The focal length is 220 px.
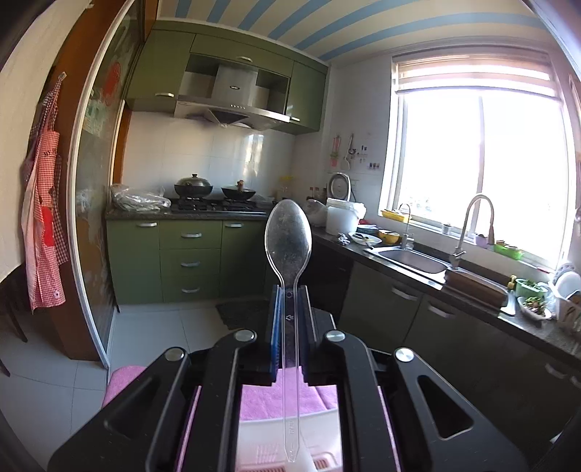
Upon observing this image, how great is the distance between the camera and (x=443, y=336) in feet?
2.08

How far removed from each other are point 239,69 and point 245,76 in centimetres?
8.3

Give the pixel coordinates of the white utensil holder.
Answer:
(261,436)

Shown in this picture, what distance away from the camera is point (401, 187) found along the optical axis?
4.952ft

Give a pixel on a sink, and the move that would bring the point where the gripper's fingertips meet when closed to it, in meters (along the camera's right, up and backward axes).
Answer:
(414, 260), offset (0.734, -0.092, -1.012)

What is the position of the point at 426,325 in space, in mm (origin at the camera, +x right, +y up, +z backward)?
(545, -342, -704)

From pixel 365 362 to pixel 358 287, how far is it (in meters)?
1.04

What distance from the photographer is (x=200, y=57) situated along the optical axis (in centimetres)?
124.6

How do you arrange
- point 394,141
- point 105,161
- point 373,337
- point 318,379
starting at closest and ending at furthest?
point 318,379
point 373,337
point 105,161
point 394,141

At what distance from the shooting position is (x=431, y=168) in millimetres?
1282

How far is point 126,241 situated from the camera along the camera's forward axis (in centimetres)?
124.4

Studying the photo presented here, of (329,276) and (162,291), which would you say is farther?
(162,291)

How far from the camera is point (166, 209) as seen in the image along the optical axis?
4.777 ft

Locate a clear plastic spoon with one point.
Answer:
(289, 236)

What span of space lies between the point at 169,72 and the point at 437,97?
200.8cm

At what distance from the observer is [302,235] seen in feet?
0.50

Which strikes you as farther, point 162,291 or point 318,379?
point 162,291

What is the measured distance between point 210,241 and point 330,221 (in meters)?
0.87

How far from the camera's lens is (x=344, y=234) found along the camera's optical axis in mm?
1293

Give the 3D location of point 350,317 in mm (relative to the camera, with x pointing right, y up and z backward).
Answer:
(326, -411, -1079)
